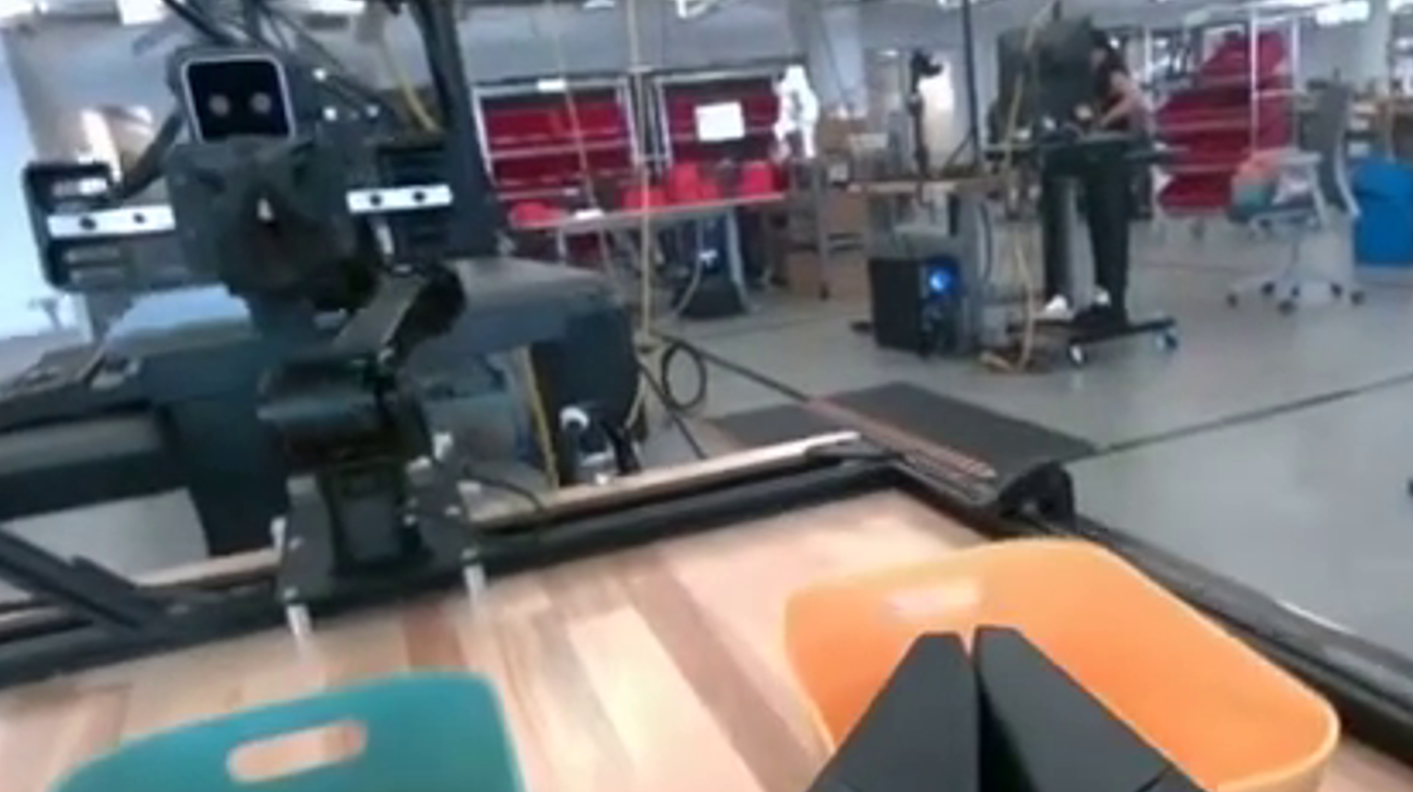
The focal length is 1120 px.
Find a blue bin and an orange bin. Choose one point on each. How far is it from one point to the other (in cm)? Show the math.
Blue bin: at (1387, 180), depth ≈ 559.0 cm
Orange bin: at (1212, 704), depth ≈ 39.7 cm
Difference in the image plane ≈ 307.6 cm
Depth difference = 559.0 - 39.7 = 519.3 cm
Total distance = sqrt(difference in the image plane^2 + depth difference^2) = sqrt(307.6^2 + 519.3^2) = 603.6 cm
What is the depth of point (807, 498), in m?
0.82
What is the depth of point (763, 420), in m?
4.18
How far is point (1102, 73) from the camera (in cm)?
469.9
